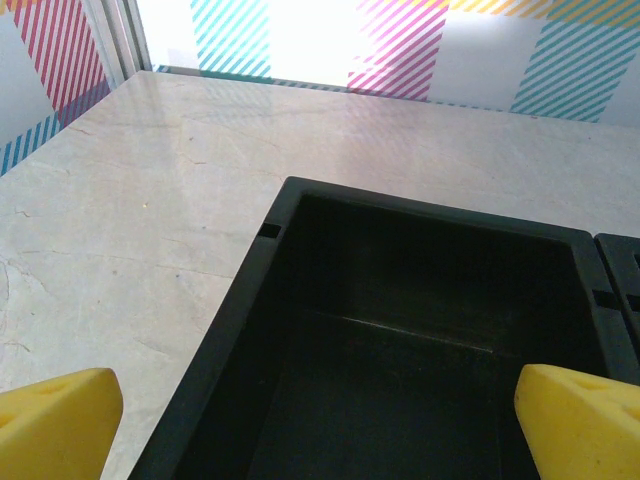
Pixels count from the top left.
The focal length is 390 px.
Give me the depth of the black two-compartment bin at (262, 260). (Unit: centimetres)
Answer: 13.8 cm
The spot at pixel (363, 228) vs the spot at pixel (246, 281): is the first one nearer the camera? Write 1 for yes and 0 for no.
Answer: 0
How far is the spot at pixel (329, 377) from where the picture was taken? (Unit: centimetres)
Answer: 18.0 cm
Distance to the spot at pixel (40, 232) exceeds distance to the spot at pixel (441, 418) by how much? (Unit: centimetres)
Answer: 7.6 cm
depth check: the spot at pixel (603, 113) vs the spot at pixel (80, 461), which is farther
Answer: the spot at pixel (603, 113)
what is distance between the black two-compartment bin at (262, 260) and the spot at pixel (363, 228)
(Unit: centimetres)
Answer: 5.2 cm
